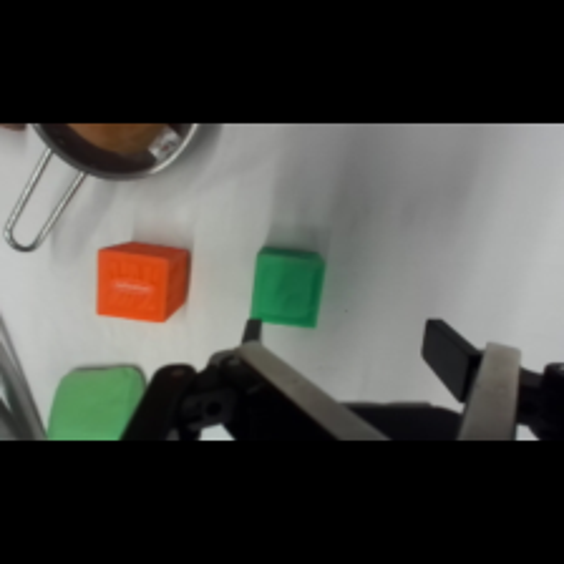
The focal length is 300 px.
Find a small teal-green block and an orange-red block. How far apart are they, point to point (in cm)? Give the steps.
Small teal-green block: pixel (290, 285), depth ≈ 23.1 cm
Orange-red block: pixel (142, 280), depth ≈ 23.2 cm
Gap across the image ≈ 11.3 cm
Depth gap = 23.2 − 23.1 = 0.1 cm
Total distance = √(gap across the image² + depth gap²) = √(11.3² + 0.1²) = 11.3 cm
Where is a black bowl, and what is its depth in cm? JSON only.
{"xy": [114, 142], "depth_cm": 23.2}
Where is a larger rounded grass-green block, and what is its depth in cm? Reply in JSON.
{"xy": [94, 401], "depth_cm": 28.0}
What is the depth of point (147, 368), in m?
0.305
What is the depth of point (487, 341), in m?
0.296
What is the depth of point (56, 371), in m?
0.307
